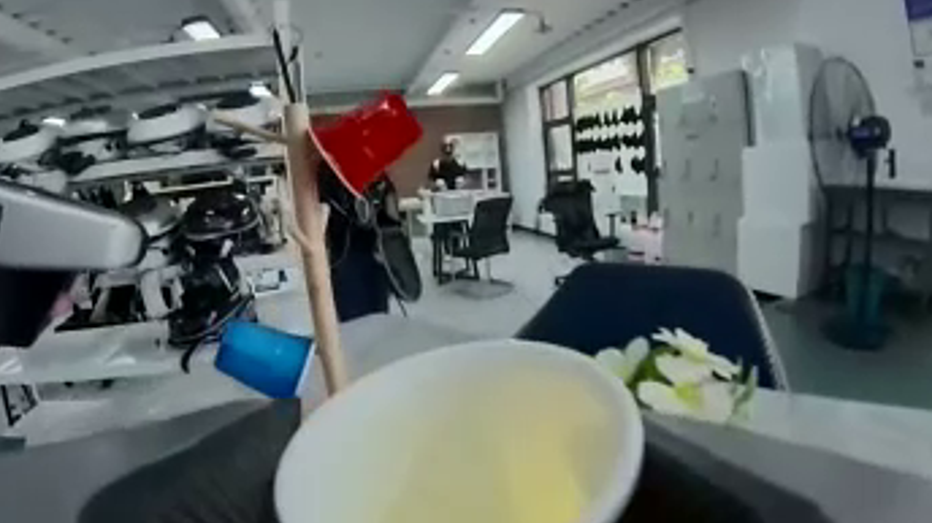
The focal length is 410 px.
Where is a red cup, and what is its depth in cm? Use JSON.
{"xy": [361, 142], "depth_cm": 31.5}
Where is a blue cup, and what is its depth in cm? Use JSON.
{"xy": [266, 359], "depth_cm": 31.5}
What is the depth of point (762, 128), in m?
2.498
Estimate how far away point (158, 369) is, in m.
1.356
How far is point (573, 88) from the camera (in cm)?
524.1
